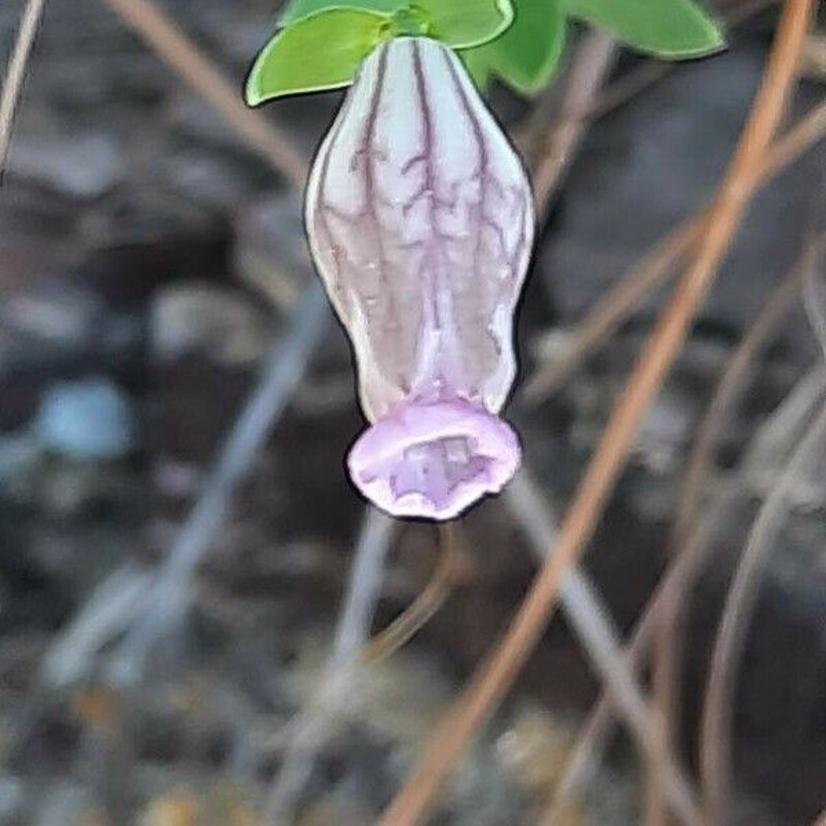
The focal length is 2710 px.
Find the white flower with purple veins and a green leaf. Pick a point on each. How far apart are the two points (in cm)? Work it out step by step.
White flower with purple veins: at (426, 277), depth ≈ 11.2 cm
Green leaf: at (314, 54), depth ≈ 11.9 cm
Gap across the image ≈ 1.1 cm
Depth gap = 11.9 - 11.2 = 0.7 cm
Distance = √(gap across the image² + depth gap²) = √(1.1² + 0.7²) = 1.3 cm
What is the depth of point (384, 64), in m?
0.115
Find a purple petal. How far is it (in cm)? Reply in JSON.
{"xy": [434, 459], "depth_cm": 11.2}
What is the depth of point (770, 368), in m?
0.177
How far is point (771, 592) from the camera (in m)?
0.171
